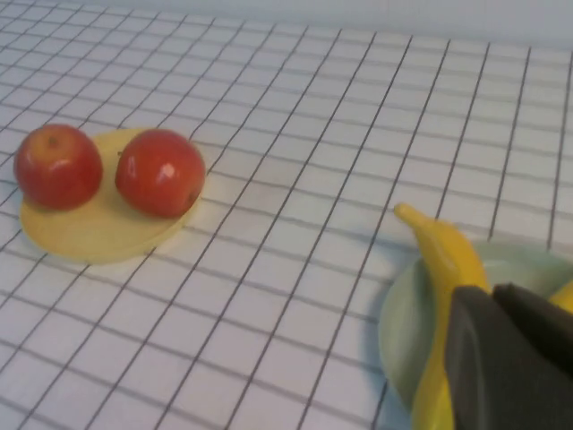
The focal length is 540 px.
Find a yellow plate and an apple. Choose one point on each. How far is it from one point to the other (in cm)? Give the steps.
Yellow plate: pixel (104, 230), depth ≈ 49.9 cm
Apple: pixel (58, 169), depth ≈ 49.4 cm
Offset in the image plane ≈ 6.8 cm
Depth offset = 49.9 - 49.4 = 0.5 cm
Total distance = √(offset in the image plane² + depth offset²) = √(6.8² + 0.5²) = 6.8 cm
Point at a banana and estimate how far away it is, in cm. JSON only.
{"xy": [452, 263], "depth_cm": 39.5}
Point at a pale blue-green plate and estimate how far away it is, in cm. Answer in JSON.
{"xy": [542, 272], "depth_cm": 43.9}
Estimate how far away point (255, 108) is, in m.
0.611
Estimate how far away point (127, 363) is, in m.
0.415
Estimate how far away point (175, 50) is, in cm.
69.8
